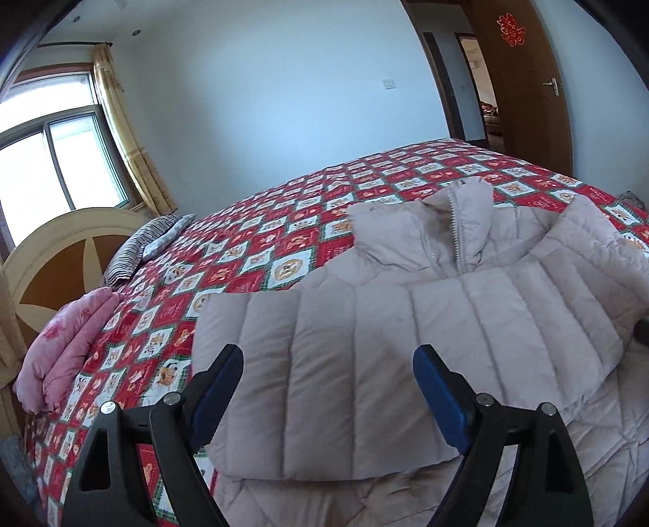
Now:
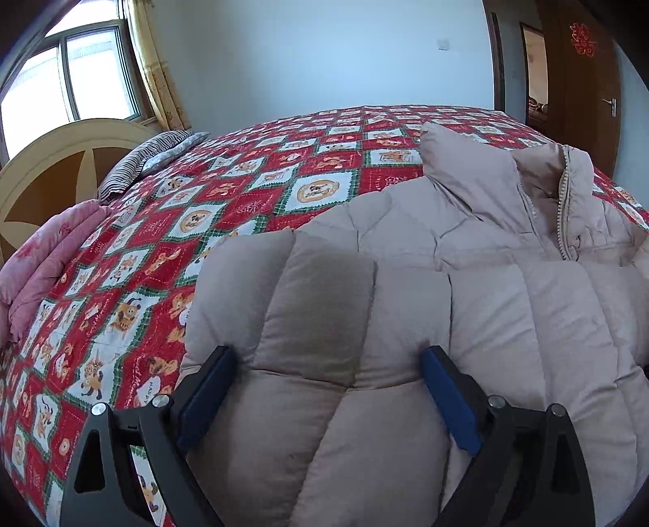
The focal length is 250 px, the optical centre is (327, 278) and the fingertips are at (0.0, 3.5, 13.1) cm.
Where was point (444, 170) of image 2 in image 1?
[361, 240]
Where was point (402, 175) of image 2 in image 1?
[346, 244]
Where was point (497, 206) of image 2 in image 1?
[400, 256]
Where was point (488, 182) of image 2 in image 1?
[389, 242]
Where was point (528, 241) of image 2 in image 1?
[425, 274]
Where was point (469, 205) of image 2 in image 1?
[380, 261]
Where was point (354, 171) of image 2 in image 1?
[312, 247]
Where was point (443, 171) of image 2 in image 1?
[361, 241]
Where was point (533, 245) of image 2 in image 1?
[430, 276]
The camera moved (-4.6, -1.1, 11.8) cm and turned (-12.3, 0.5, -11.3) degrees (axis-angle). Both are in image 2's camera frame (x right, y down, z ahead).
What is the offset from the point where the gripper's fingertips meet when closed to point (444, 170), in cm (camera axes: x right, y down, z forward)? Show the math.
In image 1: (361, 240)
Lens distortion: too large to triangulate
Estimated depth ≈ 19.0 cm
Right of the camera ≈ 10.5 cm
Down from the camera ≈ -9.7 cm
From the fingertips = (right, down, depth) - fingertips = (10.5, -9.7, 19.0) - (0.0, 3.5, 13.1) = (10.5, -13.2, 5.9) cm
Between the fingers? no
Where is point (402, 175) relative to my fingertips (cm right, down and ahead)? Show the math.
In image 1: (346, 244)
Lens distortion: too large to triangulate
Estimated depth ≈ 28.4 cm
Right of the camera ≈ 9.4 cm
Down from the camera ≈ -12.9 cm
From the fingertips = (right, down, depth) - fingertips = (9.4, -12.9, 28.4) - (0.0, 3.5, 13.1) = (9.4, -16.4, 15.3) cm
Between the fingers? no
